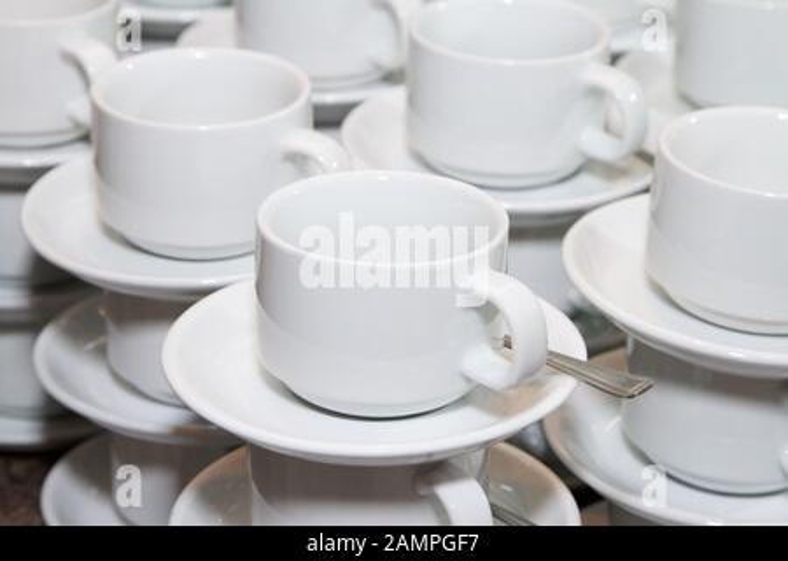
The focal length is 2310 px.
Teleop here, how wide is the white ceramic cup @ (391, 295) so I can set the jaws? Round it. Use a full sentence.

The breadth of the white ceramic cup @ (391, 295) is about 8 cm.

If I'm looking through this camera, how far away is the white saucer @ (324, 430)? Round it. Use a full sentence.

The picture puts the white saucer @ (324, 430) at a depth of 77 cm.

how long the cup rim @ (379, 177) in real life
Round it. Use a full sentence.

The maximum extent of the cup rim @ (379, 177) is roughly 8 cm.

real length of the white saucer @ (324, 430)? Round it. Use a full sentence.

The maximum extent of the white saucer @ (324, 430) is roughly 13 cm.

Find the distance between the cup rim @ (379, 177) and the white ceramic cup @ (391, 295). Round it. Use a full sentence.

The segment joining the cup rim @ (379, 177) and the white ceramic cup @ (391, 295) has a length of 8 cm.

